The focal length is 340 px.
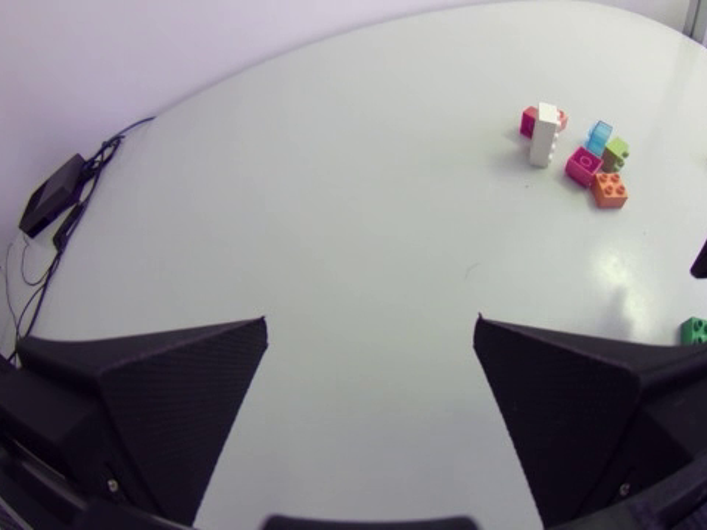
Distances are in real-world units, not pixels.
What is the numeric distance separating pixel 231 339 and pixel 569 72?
55.0 cm

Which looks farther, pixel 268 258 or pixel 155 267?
pixel 155 267

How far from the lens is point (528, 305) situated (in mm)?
249

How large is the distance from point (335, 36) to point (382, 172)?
415 millimetres

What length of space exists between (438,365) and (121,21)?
2.444 feet

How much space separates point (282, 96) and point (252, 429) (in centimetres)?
46.5

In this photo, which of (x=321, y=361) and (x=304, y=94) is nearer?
(x=321, y=361)

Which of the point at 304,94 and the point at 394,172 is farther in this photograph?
the point at 304,94

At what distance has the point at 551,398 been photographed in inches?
2.63

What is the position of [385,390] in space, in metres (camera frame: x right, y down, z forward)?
(0.024, 0.099, 0.249)

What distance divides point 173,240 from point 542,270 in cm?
41.7

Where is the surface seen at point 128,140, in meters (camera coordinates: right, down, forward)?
(-0.499, -0.261, 0.578)

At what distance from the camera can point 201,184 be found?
1.380 feet

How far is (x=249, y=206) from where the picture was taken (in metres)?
0.375

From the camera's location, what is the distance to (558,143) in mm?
314

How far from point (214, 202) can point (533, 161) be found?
381 millimetres

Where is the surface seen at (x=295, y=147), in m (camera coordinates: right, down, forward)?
(-0.075, -0.148, 0.404)

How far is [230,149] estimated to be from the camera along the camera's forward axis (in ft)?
1.446

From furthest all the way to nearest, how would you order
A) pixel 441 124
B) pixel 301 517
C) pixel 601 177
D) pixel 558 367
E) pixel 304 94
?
pixel 304 94
pixel 441 124
pixel 601 177
pixel 301 517
pixel 558 367

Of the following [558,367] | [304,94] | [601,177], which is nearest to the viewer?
[558,367]

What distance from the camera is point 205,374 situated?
0.076 m

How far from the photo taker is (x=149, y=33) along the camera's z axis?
43.4 cm

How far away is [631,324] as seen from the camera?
0.212 m
